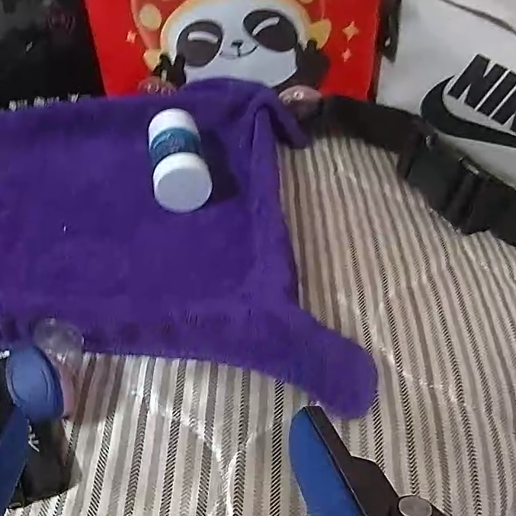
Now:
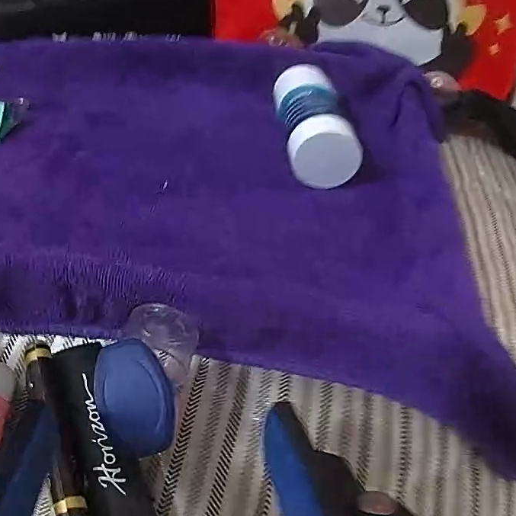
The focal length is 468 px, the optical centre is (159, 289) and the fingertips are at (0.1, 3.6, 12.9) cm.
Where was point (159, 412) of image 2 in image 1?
[47, 392]
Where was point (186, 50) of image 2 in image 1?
[78, 110]
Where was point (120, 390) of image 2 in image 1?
[23, 381]
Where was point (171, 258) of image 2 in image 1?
[72, 285]
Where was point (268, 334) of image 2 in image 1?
[130, 330]
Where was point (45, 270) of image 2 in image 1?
out of view
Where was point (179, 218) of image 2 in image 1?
[82, 254]
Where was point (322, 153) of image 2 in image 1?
[181, 184]
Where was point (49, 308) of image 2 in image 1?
out of view
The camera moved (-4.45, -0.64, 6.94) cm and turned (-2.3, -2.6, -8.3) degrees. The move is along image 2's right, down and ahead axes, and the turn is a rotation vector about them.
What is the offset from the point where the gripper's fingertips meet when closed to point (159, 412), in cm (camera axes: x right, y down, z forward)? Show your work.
Match in image 1: (47, 392)
Lens distortion: small
Corrected for the turn = (47, 392) rotated by (2.3, 2.6, 8.3) degrees = (58, 356)
Parallax in x = 58 - 159 = -101 px
Pixels from centre = 58 - 159 = -101 px
Depth = (focal length · move right - pixels from centre · move ahead) / parallax = (468 · (-4.45) - (-101) · 6.94) / (-101) = (-2082.6 - (-700.94)) / (-101) = -1381.66 / (-101) = 13.7 cm
Right of the camera = (x - centre x) · depth / focal length = (159 - 159) · 13.7 / 468 = 0.0 cm
Down from the camera = (y - centre y) · depth / focal length = (412 - 289) · 13.7 / 468 = 3.6 cm
Offset = (right, down, depth) - fingertips = (0.0, 3.6, 13.7) - (0.1, 3.6, 12.9) = (-0.1, 0.0, 0.8) cm
Between the fingers? maybe
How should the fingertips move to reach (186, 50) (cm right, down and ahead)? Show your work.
Match in image 1: (78, 110)
Lens distortion: too large to triangulate
Depth by eye ≈ 28.1 cm
Right of the camera ≈ 1.8 cm
Down from the camera ≈ -15.8 cm
Offset = (right, down, depth) - fingertips = (1.8, -15.8, 28.1) - (0.1, 3.6, 12.9) = (1.7, -19.4, 15.2) cm
Between the fingers? no
